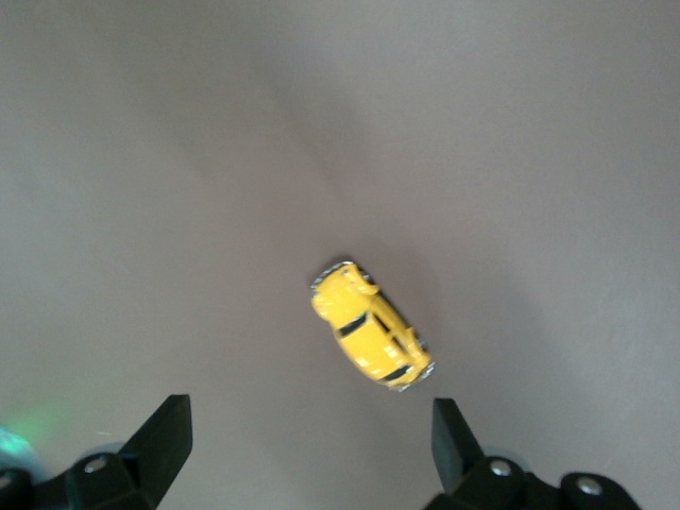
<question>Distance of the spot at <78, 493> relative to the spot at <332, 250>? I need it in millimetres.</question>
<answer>238 millimetres</answer>
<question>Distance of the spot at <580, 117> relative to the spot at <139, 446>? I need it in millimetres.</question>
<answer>285 millimetres</answer>
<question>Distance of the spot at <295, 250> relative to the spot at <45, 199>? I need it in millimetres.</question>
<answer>240 millimetres</answer>
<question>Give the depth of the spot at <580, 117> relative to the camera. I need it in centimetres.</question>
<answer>25.4 centimetres</answer>
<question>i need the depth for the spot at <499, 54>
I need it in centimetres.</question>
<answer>25.4 centimetres</answer>
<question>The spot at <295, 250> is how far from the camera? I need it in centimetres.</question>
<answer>32.6 centimetres</answer>
